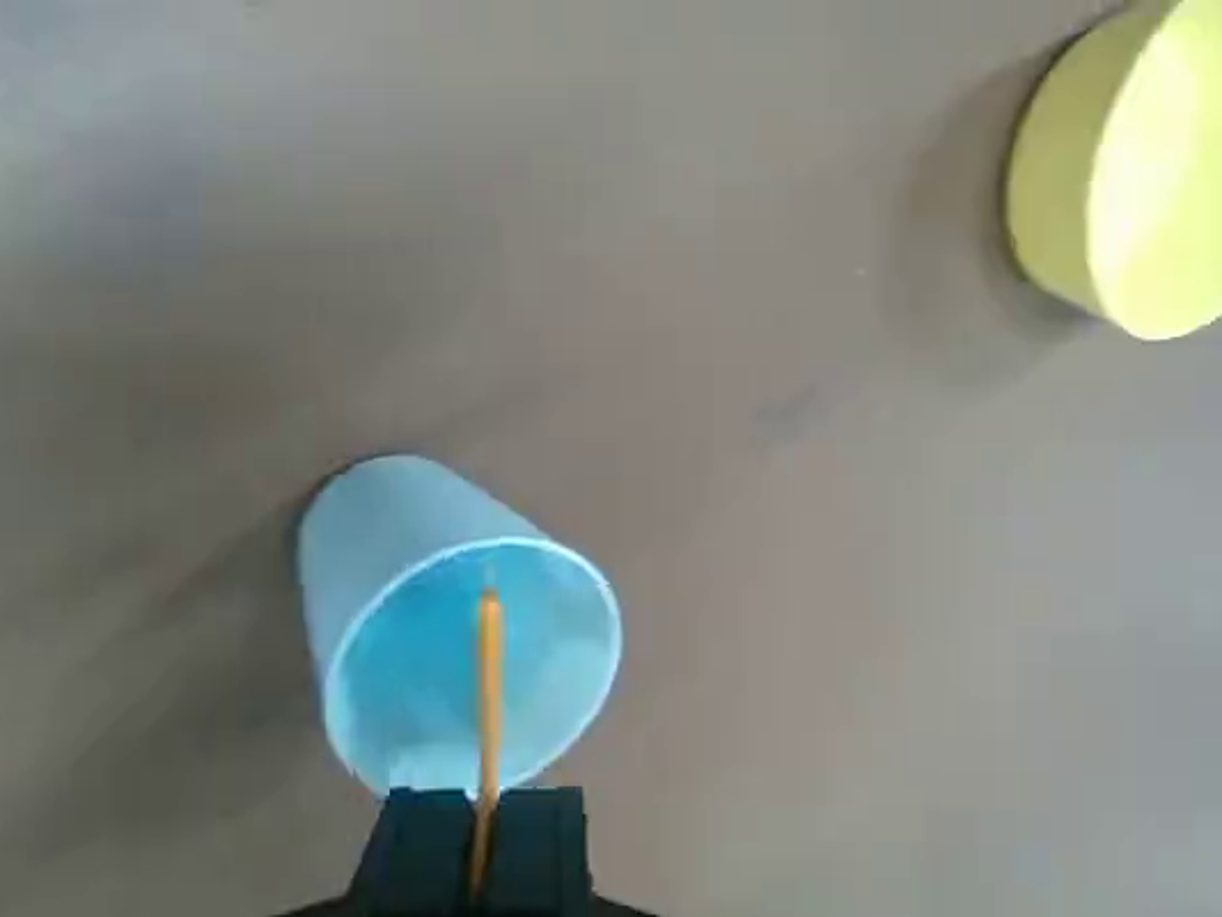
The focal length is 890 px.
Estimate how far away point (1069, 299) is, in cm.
32.9
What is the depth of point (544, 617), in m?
0.248
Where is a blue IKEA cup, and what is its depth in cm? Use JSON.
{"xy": [402, 542], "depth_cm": 19.8}
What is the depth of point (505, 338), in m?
0.272
